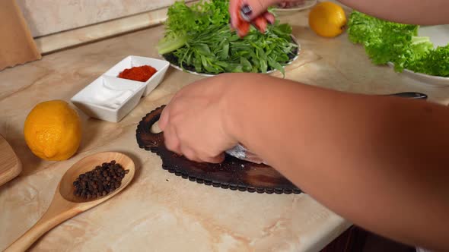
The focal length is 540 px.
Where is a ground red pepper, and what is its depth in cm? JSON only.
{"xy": [138, 73], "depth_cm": 83.7}
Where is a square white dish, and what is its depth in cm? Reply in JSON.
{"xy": [109, 98], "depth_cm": 81.1}
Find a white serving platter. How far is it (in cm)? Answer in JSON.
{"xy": [266, 73], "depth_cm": 88.2}
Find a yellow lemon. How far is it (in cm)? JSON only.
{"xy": [53, 130], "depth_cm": 67.5}
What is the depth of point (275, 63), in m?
0.88
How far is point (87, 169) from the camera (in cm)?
69.0
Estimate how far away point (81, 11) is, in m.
0.99
